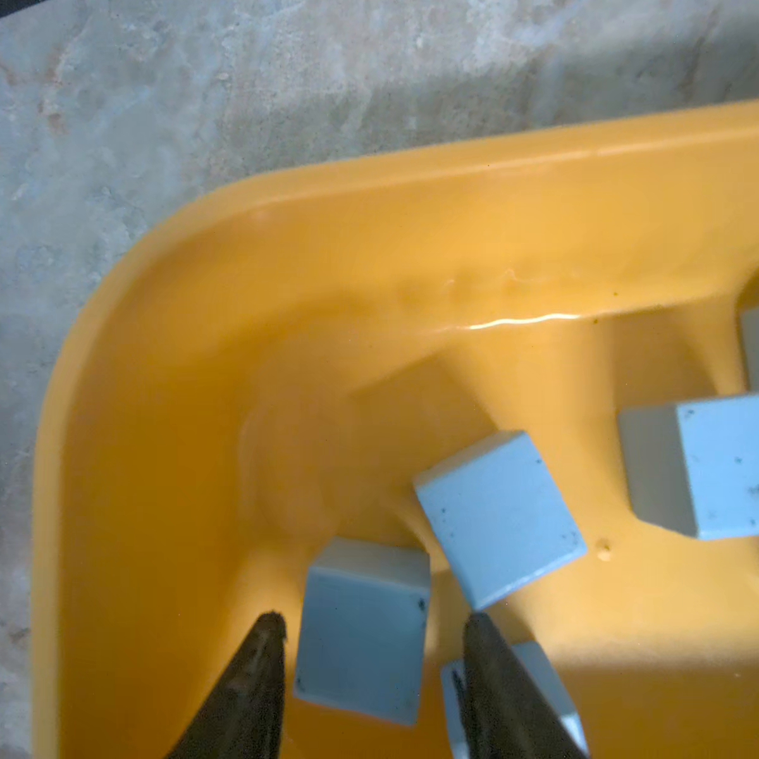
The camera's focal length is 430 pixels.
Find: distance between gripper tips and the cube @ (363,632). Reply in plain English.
The distance from the fingertips to the cube @ (363,632) is 8 mm.
